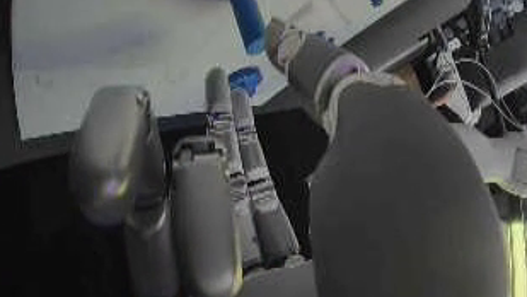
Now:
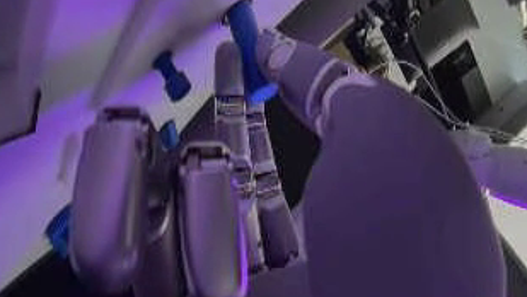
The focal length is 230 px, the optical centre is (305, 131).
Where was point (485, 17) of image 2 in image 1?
out of view
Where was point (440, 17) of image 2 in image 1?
[509, 53]
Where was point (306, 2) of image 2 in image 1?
out of view
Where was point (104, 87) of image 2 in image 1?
out of view
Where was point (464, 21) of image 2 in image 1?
out of view
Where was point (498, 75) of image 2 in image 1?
out of view
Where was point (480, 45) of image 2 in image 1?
out of view
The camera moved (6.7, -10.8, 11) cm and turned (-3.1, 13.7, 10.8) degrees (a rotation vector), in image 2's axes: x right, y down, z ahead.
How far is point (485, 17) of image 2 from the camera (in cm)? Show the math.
Same point in image 1: out of view, so can't triangulate
Depth ≈ 220.8 cm
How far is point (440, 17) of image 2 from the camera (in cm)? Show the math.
Same point in image 1: (509, 53)
Lens distortion: too large to triangulate
Depth ≈ 126.4 cm
